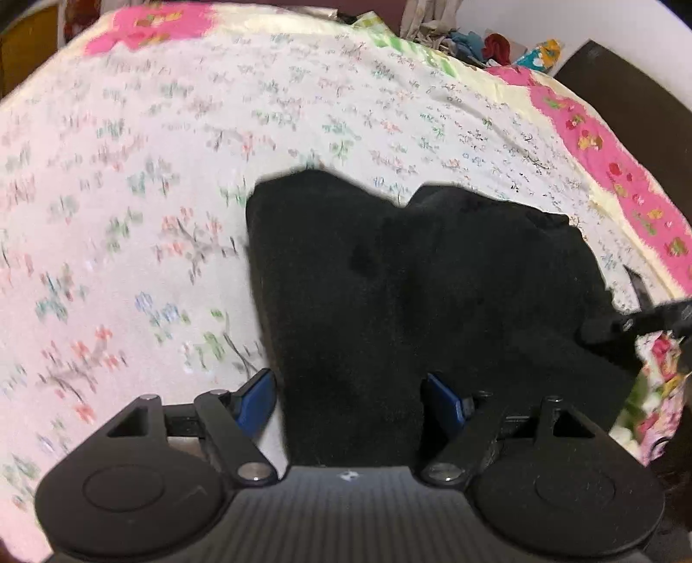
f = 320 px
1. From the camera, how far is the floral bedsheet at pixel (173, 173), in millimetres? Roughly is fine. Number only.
200
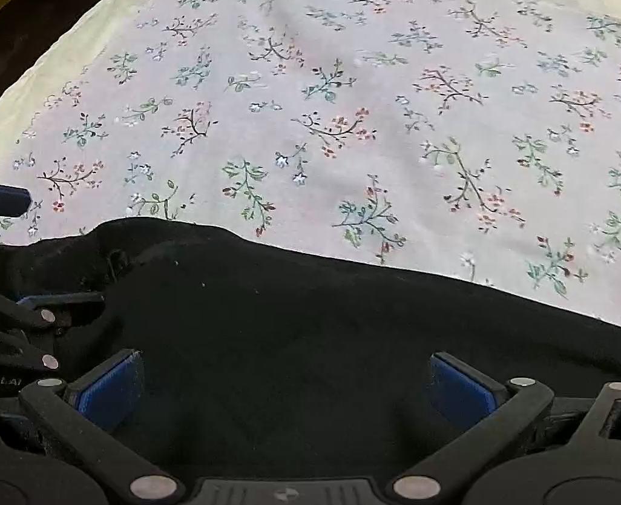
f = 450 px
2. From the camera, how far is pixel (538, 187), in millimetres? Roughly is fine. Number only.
271
